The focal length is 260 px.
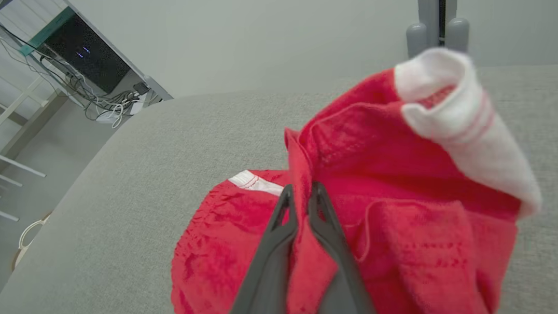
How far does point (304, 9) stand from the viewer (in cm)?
56.3

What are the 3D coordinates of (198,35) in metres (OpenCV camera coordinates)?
(-0.228, -0.345, 0.757)

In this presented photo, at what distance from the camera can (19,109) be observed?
2.077m

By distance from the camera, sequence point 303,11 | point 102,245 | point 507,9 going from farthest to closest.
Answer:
point 303,11 > point 507,9 > point 102,245

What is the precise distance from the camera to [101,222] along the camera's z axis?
1.113ft

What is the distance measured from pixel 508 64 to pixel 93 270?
745 millimetres

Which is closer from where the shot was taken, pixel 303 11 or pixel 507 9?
pixel 507 9

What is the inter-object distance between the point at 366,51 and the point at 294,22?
179 millimetres

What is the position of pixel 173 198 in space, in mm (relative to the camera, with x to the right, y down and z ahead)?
(-118, 47, 296)

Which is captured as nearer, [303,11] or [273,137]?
[273,137]

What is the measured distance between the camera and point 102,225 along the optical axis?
0.333m

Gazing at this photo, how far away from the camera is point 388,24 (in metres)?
0.512

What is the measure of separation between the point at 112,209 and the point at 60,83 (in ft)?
6.402

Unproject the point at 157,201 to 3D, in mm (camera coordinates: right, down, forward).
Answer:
(-142, 52, 307)

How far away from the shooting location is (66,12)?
1.688 metres

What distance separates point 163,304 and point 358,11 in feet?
1.903

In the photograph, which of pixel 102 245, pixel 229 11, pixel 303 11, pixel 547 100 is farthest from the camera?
pixel 229 11

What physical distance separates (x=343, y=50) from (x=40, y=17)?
2.184 meters

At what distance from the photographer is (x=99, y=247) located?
1.008 feet

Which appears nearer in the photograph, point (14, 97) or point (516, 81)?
point (516, 81)

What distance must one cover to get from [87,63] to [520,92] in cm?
224.6

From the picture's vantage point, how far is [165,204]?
296 millimetres

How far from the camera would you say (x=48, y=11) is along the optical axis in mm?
1772
